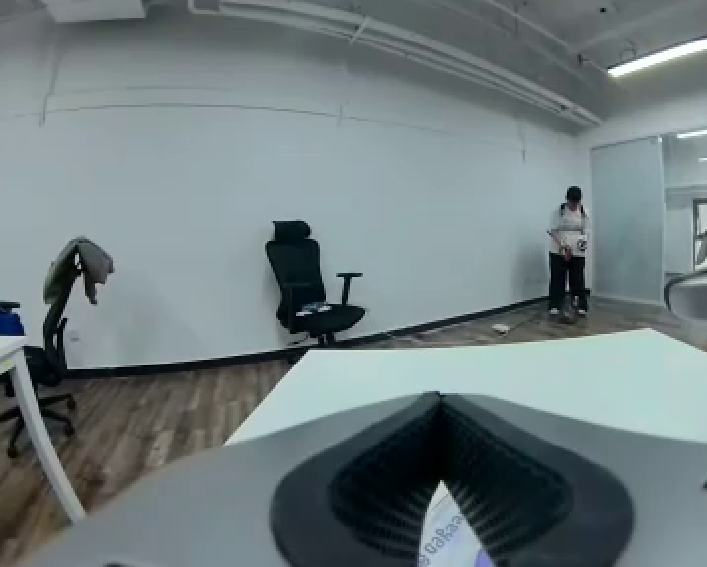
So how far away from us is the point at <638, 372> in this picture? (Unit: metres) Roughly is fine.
Roughly 0.4 m
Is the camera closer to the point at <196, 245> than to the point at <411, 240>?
Yes
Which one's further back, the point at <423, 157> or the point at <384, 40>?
The point at <423, 157>
